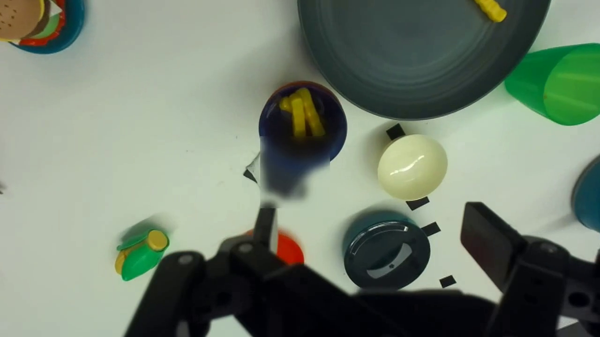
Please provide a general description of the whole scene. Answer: The photo looks down on a white surface with various containers and what appears to be toy food on it. A large dark grey round dish, a dark blue container with yellow sticks inside, a cream bowl and a green cup are visible, along with a burger-like item in the upper left and a green and yellow item in the lower left. Black gripper parts extend into view from the bottom and the right.
I want to know how far the cream bowl at (412,168) is from the camera. Roughly is fine. Answer: approx. 414 mm
Okay, the spot at pixel (509,256) versus the spot at pixel (103,66): which one's closer to the camera? Answer: the spot at pixel (509,256)
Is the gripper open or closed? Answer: It is open.
How far back from the lens is the teal pan at (387,254)? Roughly is fine. Answer: approx. 445 mm
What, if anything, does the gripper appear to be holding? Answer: The gripper does not appear to be holding anything.
How far is it from the cream bowl at (412,168) over to the spot at pixel (565,50)? Roughly is fine. Answer: approx. 185 mm
